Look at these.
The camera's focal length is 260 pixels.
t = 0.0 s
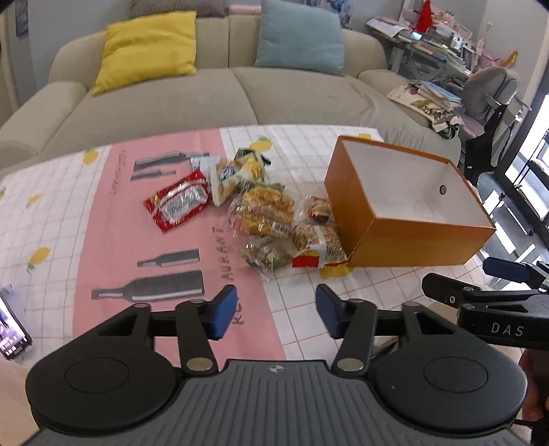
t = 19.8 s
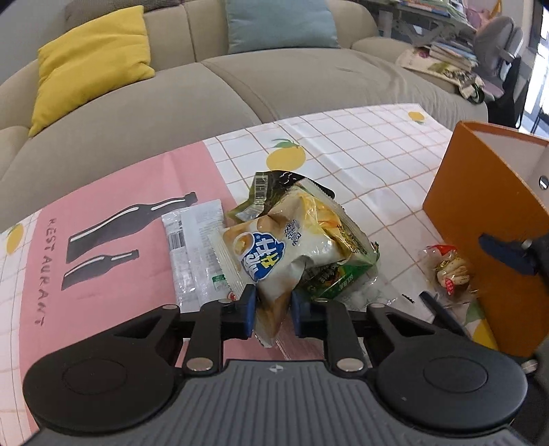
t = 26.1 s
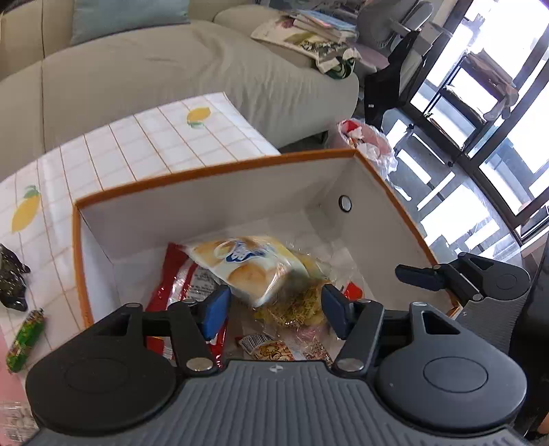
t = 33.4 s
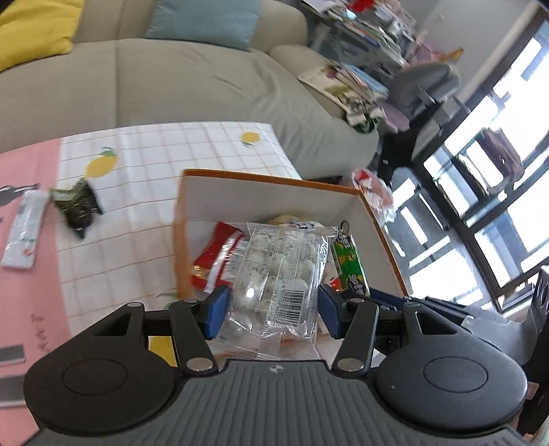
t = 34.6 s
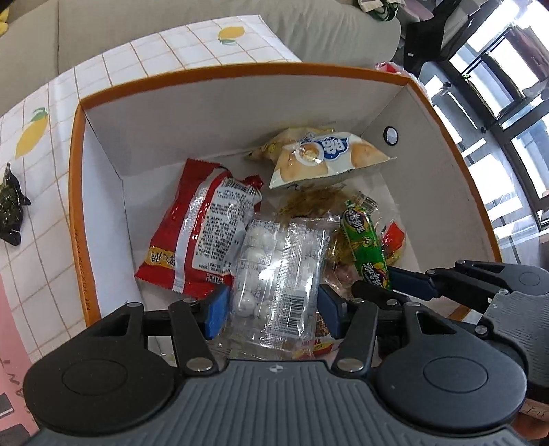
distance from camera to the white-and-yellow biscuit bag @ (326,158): 19 centimetres
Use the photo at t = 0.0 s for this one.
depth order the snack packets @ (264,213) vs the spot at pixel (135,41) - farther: the spot at pixel (135,41)
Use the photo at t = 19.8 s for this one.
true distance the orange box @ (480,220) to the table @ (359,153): 19 centimetres
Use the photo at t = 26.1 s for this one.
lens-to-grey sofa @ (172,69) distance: 47 centimetres
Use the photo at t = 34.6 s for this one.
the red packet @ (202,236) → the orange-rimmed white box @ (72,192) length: 10 centimetres
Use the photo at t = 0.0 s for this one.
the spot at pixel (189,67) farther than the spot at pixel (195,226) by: 43 centimetres
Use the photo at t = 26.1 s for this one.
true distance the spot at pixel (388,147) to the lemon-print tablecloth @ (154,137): 80 centimetres
